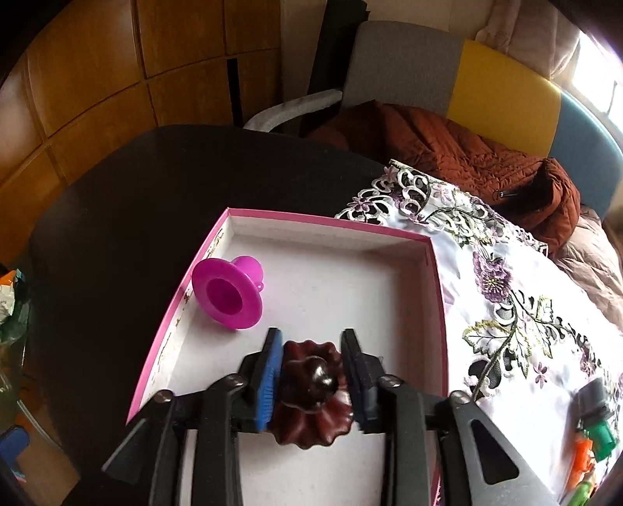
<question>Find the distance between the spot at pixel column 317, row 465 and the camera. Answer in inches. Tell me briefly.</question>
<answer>Somewhere near 4.5 inches.</answer>
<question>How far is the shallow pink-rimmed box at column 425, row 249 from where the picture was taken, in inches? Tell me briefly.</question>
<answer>Roughly 7.4 inches.</answer>
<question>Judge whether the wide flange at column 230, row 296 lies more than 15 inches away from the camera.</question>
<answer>no</answer>
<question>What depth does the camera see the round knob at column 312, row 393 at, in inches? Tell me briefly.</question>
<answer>Around 3.4 inches.</answer>
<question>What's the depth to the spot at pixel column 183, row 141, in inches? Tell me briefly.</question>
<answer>About 15.8 inches.</answer>
